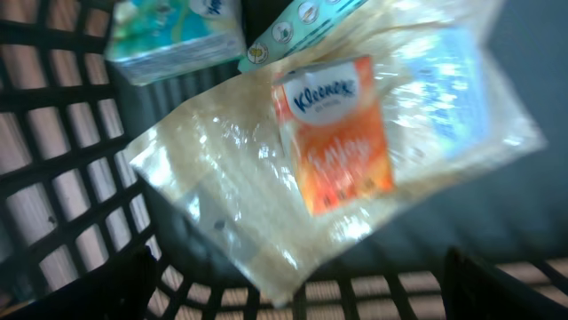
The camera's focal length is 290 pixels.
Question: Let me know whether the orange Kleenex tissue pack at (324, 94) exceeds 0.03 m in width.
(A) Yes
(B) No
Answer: A

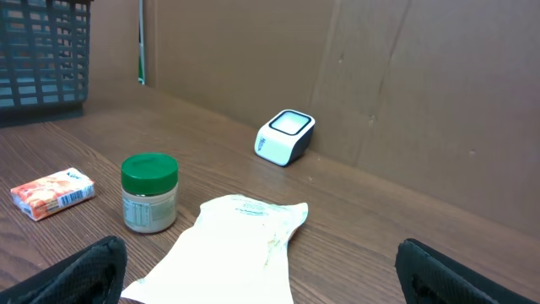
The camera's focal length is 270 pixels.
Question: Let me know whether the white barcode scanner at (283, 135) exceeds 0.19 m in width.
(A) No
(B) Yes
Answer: A

